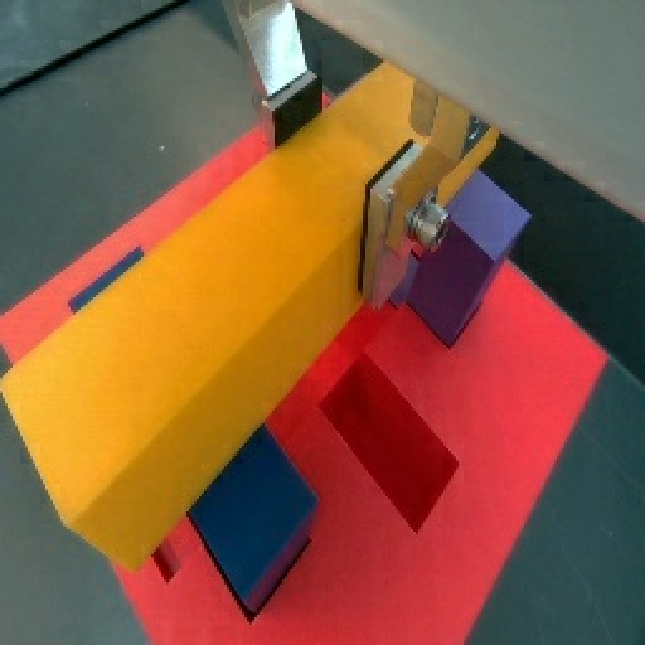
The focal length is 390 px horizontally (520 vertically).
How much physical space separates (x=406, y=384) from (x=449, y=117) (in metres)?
0.121

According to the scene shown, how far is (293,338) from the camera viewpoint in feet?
0.375

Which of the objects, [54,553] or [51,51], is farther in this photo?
[51,51]

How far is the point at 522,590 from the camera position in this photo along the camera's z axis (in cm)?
21.5

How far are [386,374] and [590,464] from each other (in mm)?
152

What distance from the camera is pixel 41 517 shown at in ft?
0.695

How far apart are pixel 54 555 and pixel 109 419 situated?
168mm

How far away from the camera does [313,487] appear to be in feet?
0.574

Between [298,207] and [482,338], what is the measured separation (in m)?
0.137

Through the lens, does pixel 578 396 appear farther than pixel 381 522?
Yes

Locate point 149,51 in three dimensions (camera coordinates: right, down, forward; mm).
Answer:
(-160, -196, 377)

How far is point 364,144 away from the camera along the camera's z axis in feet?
0.434

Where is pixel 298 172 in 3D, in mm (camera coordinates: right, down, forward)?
(-5, -36, 125)

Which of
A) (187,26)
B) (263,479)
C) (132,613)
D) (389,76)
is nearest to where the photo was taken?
(263,479)

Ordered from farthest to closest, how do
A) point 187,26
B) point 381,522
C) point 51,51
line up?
point 187,26
point 51,51
point 381,522

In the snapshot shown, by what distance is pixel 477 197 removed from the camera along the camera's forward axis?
0.575 feet

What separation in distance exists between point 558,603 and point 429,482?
87mm

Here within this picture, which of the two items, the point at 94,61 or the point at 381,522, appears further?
the point at 94,61

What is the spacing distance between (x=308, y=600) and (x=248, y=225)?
115mm

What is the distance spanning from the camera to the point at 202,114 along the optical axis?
34.6 cm

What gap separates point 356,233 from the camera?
11.6 centimetres

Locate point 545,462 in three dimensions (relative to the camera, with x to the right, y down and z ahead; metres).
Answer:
(0.110, 0.050, 0.186)

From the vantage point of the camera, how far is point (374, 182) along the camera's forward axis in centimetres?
10.9
